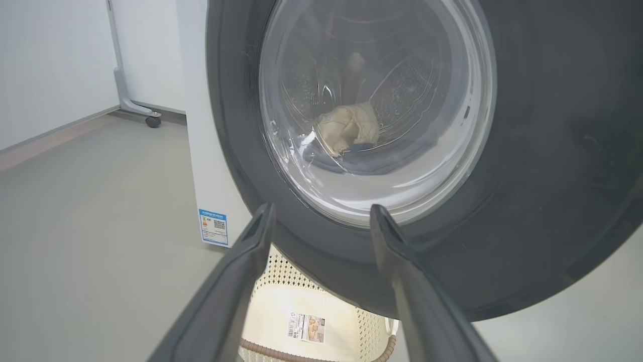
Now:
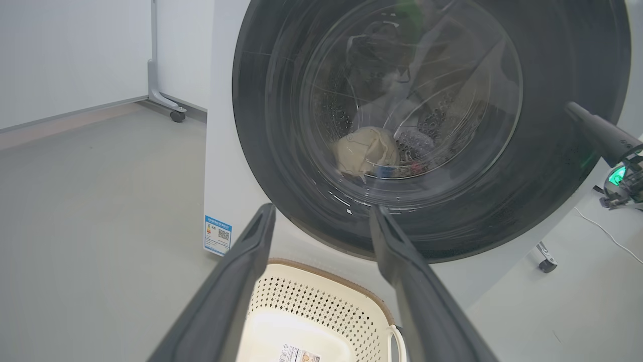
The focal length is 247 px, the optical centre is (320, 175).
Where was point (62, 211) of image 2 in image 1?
[58, 229]
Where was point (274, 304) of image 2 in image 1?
[281, 280]
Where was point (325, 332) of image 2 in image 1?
[330, 297]
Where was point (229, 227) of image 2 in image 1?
[223, 216]
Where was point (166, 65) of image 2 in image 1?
[133, 72]
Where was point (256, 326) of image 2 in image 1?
[264, 302]
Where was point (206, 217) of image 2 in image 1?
[200, 210]
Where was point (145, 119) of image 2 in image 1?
[122, 129]
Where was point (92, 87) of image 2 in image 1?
[63, 104]
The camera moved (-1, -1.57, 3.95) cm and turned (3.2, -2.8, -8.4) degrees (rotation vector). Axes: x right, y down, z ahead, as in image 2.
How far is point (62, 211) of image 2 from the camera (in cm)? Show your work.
In image 1: (58, 229)
Lens distortion: too large to triangulate
Depth by eye ≈ 60.6 cm
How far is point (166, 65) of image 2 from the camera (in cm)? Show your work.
In image 1: (133, 72)
Lens distortion: small
With the camera's turn undone = (133, 72) rotated by (-3.2, 2.8, 8.4) degrees = (170, 67)
Shift in x = 170 - 166 = 4 px, too small to triangulate
Depth by eye ≈ 112.0 cm
